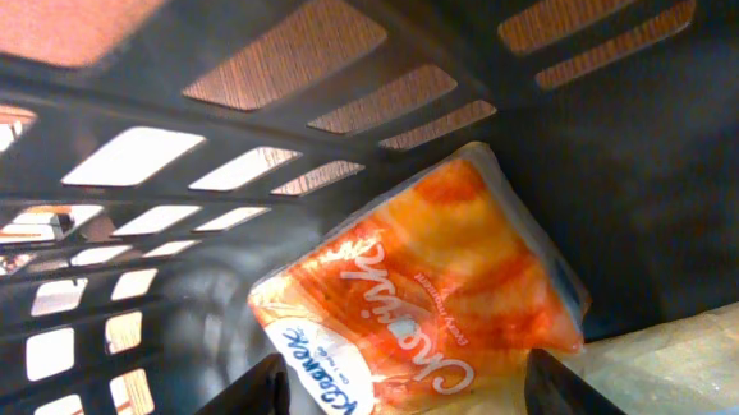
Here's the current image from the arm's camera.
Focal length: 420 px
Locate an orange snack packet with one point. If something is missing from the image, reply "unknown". (x=435, y=303)
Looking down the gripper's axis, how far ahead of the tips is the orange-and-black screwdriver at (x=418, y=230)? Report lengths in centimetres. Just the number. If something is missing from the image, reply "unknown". unknown
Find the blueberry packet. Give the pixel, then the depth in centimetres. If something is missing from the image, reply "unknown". unknown
